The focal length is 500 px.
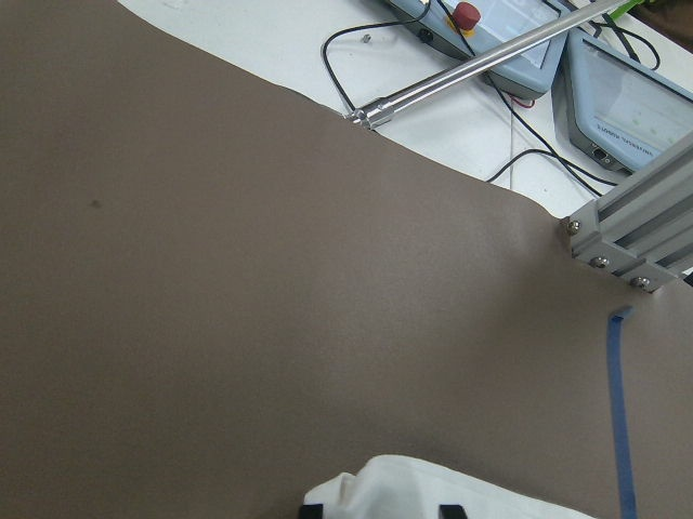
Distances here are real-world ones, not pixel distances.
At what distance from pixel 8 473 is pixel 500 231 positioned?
258 mm

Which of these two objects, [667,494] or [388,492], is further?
[667,494]

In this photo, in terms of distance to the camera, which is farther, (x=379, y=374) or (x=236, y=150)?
(x=236, y=150)

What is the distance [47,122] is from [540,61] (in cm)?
54.4

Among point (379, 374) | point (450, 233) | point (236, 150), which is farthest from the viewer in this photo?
point (450, 233)

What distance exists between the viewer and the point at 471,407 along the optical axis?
9.25 inches

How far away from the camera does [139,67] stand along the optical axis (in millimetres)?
254

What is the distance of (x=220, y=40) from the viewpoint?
0.44 metres

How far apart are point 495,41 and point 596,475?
1.584ft

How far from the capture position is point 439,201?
0.963 feet

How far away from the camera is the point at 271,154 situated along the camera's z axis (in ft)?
0.86

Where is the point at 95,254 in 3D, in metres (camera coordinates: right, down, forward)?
(-0.100, -0.003, 0.201)

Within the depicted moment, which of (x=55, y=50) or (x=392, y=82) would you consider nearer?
(x=55, y=50)

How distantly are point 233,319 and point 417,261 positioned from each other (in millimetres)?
104

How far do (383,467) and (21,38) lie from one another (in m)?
0.25

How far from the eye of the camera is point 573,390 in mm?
264

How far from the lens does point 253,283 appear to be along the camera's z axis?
22.2 centimetres

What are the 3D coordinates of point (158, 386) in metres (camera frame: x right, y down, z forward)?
(-0.070, 0.046, 0.186)

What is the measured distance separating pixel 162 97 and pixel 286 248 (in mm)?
99

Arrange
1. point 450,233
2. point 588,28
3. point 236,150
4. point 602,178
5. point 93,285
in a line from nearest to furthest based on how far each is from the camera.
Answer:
1. point 93,285
2. point 236,150
3. point 450,233
4. point 602,178
5. point 588,28

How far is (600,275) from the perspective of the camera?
31.2 centimetres

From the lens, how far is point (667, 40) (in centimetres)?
87.5

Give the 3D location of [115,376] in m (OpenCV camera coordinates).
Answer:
(-0.084, 0.041, 0.182)
